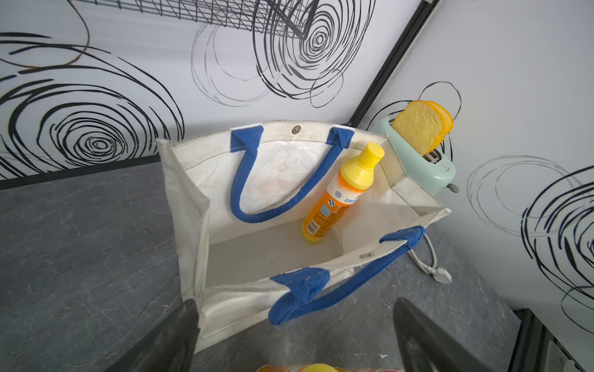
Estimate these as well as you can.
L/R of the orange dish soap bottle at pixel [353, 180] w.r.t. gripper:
right
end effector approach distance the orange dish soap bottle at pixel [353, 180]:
21.4 cm
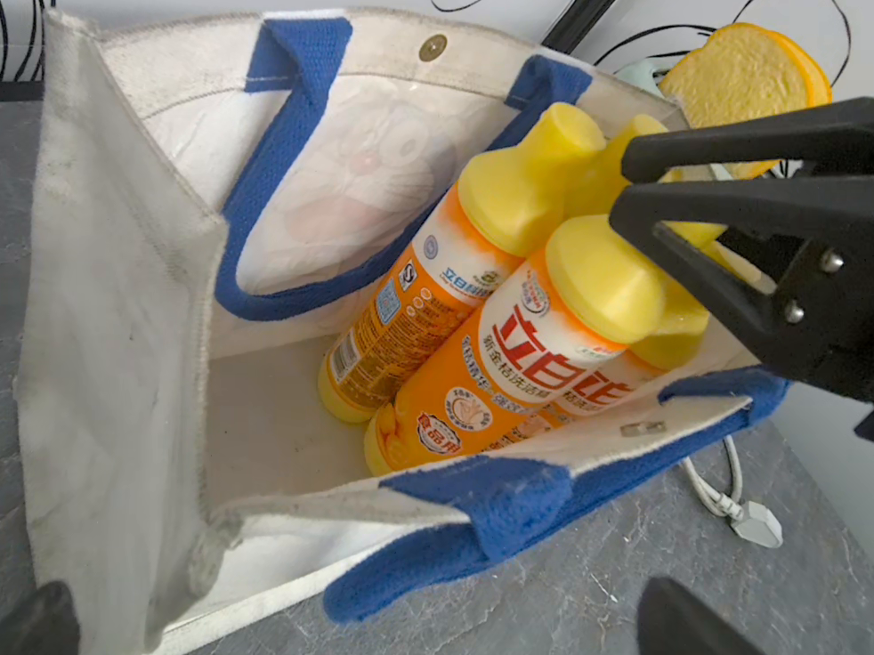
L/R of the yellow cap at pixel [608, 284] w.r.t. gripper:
right
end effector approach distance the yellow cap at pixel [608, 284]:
13.8 cm
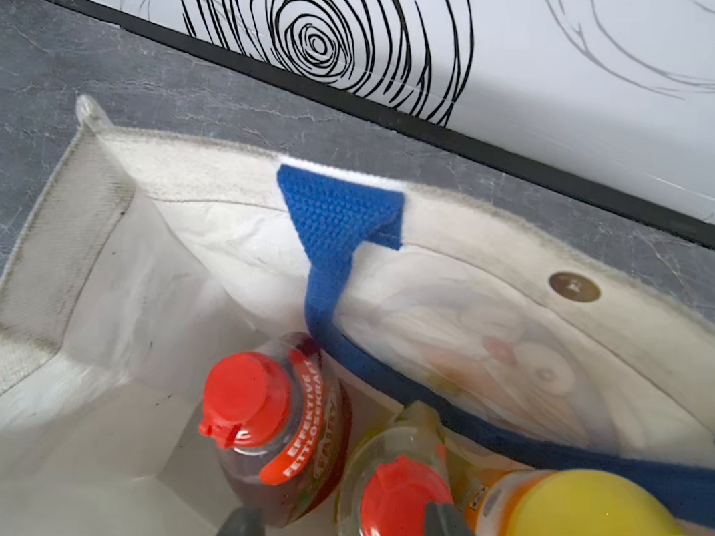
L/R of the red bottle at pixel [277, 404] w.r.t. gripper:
left
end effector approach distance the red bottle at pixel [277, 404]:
5.3 cm
